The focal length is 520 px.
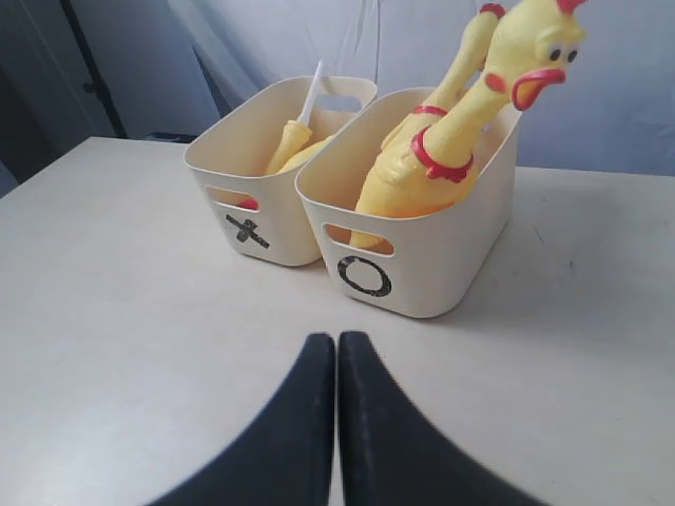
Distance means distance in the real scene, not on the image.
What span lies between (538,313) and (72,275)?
23.55 inches

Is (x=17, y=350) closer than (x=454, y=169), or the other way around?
(x=454, y=169)

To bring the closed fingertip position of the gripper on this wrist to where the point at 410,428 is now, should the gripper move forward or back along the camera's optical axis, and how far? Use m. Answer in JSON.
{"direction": "back", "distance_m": 0.043}

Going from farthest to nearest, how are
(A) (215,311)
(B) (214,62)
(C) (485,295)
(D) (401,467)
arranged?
(B) (214,62) → (A) (215,311) → (C) (485,295) → (D) (401,467)

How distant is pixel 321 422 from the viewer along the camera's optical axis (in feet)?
0.262

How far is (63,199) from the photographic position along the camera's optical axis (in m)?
0.900

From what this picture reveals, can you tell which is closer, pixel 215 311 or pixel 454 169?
pixel 454 169

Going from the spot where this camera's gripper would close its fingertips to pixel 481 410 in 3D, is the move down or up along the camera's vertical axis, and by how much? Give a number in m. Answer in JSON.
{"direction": "down", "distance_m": 0.123}

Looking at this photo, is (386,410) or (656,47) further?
(656,47)

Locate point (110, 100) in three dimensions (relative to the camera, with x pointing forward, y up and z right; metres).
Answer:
(1.162, 0.289, -0.501)

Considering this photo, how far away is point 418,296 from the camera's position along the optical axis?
20.10 inches

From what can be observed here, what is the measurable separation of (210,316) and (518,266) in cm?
35.2

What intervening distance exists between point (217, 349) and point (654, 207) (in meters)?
0.517

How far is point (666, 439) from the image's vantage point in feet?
1.314

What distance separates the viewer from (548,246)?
1.922 ft

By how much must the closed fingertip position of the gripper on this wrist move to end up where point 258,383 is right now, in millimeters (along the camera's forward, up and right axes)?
(395, -119, -76)

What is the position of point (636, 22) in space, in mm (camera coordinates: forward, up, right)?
(652, 259, 374)

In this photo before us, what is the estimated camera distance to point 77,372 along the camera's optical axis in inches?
22.60

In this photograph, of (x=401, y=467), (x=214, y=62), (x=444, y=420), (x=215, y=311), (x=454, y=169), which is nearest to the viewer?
(x=401, y=467)

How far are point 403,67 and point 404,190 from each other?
493 millimetres

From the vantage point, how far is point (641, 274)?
529 millimetres

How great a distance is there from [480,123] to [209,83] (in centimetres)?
99.3

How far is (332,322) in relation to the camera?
55.9cm

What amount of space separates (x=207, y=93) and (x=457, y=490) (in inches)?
51.80

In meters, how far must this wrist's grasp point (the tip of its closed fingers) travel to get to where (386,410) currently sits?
0.039

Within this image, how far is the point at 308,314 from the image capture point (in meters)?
0.574

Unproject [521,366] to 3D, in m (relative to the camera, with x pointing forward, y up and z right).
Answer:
(0.474, -0.123, 0.168)
